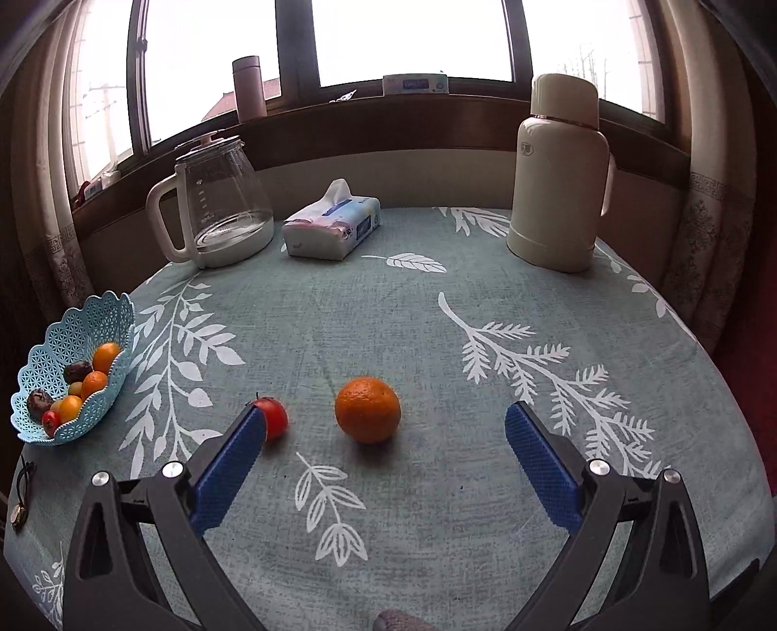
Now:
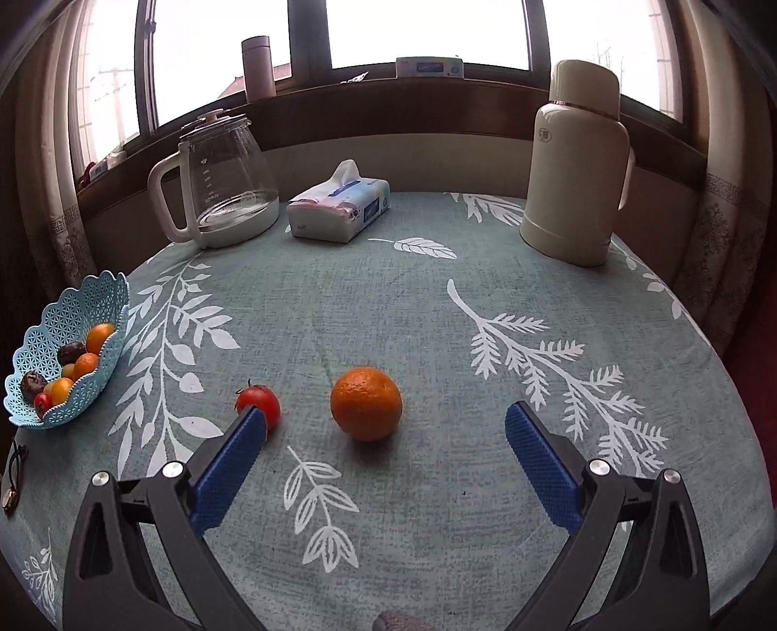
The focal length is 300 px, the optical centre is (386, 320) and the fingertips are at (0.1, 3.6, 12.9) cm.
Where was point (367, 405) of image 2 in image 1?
[369, 411]
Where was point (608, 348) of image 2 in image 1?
[593, 349]
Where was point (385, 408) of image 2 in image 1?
[385, 413]
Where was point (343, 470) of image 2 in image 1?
[349, 471]
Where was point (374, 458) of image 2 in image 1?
[376, 459]
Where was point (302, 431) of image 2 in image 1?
[309, 438]
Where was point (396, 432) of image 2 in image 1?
[396, 435]
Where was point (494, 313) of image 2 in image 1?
[483, 322]
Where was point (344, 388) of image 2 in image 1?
[347, 396]
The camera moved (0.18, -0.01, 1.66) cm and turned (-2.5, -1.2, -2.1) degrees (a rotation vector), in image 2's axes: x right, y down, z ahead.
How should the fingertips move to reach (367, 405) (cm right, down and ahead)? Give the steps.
Match in image 1: (369, 411)
Lens distortion: too large to triangulate
Estimated depth ≈ 14.5 cm
Right of the camera ≈ -0.9 cm
Down from the camera ≈ 4.3 cm
From the fingertips = (right, down, depth) - fingertips = (-0.9, 4.3, 14.5) - (0.1, 3.6, 12.9) = (-1.0, 0.7, 1.6) cm
Between the fingers? maybe
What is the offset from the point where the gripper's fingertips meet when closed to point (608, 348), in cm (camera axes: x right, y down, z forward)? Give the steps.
Match in image 1: (593, 349)
Lens distortion: too large to triangulate
Estimated depth ≈ 19.4 cm
Right of the camera ≈ 18.1 cm
Down from the camera ≈ 2.3 cm
From the fingertips = (right, down, depth) - fingertips = (18.1, 2.3, 19.4) - (0.1, 3.6, 12.9) = (18.0, -1.3, 6.5) cm
Between the fingers? no
